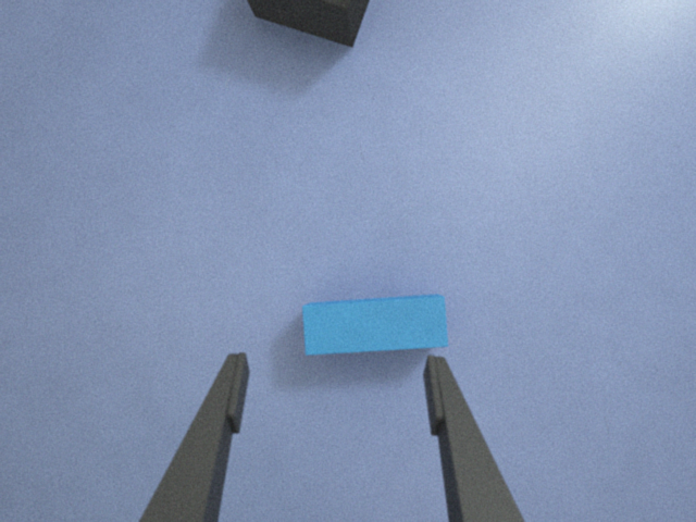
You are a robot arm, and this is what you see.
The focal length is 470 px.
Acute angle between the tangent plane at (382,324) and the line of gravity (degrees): 90 degrees
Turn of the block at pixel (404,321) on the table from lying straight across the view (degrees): 4 degrees
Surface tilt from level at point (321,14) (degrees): 90 degrees
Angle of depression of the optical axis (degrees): 85 degrees
